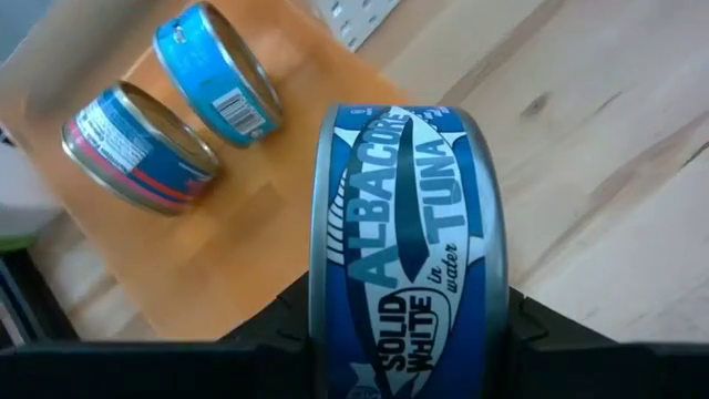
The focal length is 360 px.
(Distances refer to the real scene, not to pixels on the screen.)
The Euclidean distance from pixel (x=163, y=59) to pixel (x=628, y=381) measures 22 centimeters.
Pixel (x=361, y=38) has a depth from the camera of 25 centimeters.
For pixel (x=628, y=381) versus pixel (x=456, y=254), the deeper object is pixel (x=456, y=254).
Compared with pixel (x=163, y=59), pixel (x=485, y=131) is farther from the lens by 5 centimeters.
